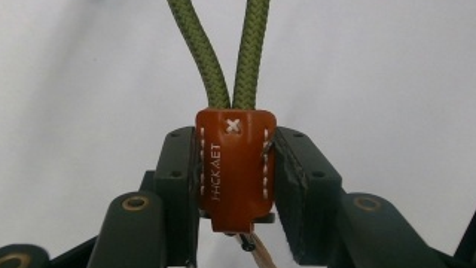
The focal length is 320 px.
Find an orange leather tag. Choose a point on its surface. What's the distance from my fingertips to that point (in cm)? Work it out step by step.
Where the fingertips would meet: pixel (228, 145), depth ≈ 10.8 cm
Orange leather tag: pixel (234, 131), depth ≈ 9.8 cm
Ahead = object depth − fingertip depth = 9.8 − 10.8 = -1.0 cm
Right of the fingertips ≈ 0.1 cm
Down from the fingertips ≈ -0.4 cm
Distance = √(ahead² + right² + down²) = √((-1.0)² + 0.1² + (-0.4)²) = 1.1 cm
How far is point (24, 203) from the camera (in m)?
0.218
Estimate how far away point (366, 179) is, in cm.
21.4
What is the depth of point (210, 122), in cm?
9.9
